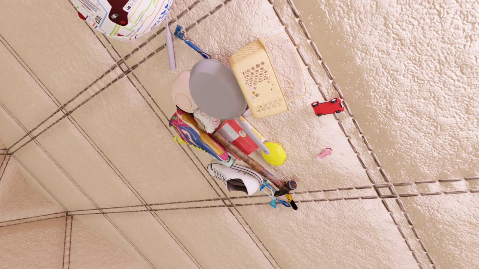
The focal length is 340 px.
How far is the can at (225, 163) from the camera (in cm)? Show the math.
Edges: (213, 157), (230, 167)
Physical size across the line of sight ≈ 7.2 cm
Size in pixels = sqrt((230 - 213)^2 + (167 - 157)^2) = 20 px
Depth = focal length * physical size / size in pixels = 340 * 7.2 / 20 = 122.4 cm
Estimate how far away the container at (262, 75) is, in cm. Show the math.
Edges: (255, 40), (287, 110)
Physical size across the line of sight ≈ 19.9 cm
Size in pixels = sqrt((287 - 255)^2 + (110 - 40)^2) = 77 px
Depth = focal length * physical size / size in pixels = 340 * 19.9 / 77 = 87.9 cm
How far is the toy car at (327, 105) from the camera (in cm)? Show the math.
Edges: (313, 110), (342, 104)
Physical size across the line of sight ≈ 8.0 cm
Size in pixels = sqrt((342 - 313)^2 + (110 - 104)^2) = 30 px
Depth = focal length * physical size / size in pixels = 340 * 8.0 / 30 = 90.7 cm
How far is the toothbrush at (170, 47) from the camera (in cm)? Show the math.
Edges: (166, 17), (173, 70)
Physical size across the line of sight ≈ 17.1 cm
Size in pixels = sqrt((173 - 166)^2 + (70 - 17)^2) = 53 px
Depth = focal length * physical size / size in pixels = 340 * 17.1 / 53 = 109.7 cm
